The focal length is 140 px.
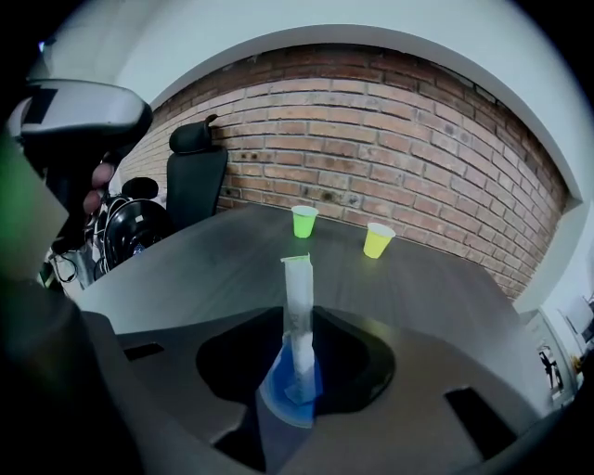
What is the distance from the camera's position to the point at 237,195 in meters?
0.628

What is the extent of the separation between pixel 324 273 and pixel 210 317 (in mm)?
211

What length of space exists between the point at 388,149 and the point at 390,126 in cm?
7.7

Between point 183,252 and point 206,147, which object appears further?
point 206,147

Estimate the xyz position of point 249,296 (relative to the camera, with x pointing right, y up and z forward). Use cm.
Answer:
(-7.6, -9.3, 20.7)

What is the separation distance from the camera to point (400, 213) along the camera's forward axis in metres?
0.421

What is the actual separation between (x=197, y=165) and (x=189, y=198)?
0.485ft

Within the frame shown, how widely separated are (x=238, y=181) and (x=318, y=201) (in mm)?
379

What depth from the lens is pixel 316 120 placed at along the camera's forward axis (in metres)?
0.388

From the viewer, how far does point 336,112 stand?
0.357 meters

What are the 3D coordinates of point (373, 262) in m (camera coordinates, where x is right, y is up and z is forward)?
(0.187, -0.059, 0.315)

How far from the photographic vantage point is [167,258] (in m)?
0.246

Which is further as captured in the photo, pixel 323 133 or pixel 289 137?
pixel 289 137

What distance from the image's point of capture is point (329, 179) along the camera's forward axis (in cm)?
46.4

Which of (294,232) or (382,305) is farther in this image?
(294,232)

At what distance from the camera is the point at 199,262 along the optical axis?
25.5cm

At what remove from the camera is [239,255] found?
0.290m
